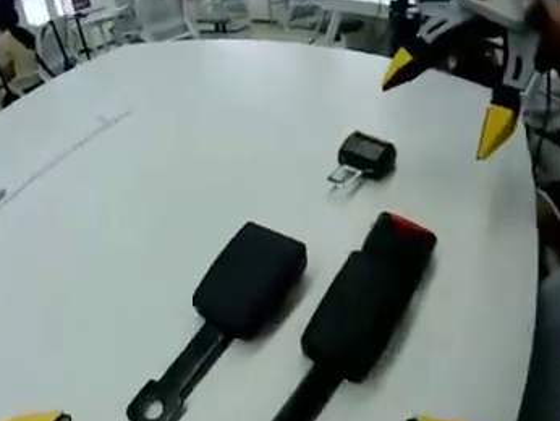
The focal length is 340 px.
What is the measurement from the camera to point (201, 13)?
344.4 cm

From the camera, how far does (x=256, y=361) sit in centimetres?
19.7

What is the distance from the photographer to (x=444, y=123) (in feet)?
1.399

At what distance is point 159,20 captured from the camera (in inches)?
107.20

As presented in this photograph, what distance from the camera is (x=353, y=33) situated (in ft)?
7.545

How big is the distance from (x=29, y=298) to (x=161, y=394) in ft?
0.518

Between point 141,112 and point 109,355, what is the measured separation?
0.382 metres

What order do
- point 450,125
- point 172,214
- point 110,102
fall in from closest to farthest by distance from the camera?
point 172,214 < point 450,125 < point 110,102

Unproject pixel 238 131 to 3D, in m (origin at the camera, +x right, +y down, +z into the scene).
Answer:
(-0.047, -0.095, 0.403)

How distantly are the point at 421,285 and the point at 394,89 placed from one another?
37.4cm

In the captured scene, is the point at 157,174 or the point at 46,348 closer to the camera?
the point at 46,348

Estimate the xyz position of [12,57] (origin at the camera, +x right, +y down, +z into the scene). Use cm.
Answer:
(-201.9, -131.2, 190.3)

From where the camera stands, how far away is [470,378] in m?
0.182

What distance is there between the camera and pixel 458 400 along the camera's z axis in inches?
6.74

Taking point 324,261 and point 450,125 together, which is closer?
point 324,261

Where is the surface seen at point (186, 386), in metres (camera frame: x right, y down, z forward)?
(-0.054, 0.105, 0.181)

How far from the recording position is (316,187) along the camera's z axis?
322mm

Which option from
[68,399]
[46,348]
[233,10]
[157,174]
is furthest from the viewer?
[233,10]

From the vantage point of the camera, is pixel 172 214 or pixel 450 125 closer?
pixel 172 214

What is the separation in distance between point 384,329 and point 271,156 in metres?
0.227

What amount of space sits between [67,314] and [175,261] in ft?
0.322

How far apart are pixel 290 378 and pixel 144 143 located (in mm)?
331

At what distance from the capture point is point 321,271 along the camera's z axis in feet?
0.817
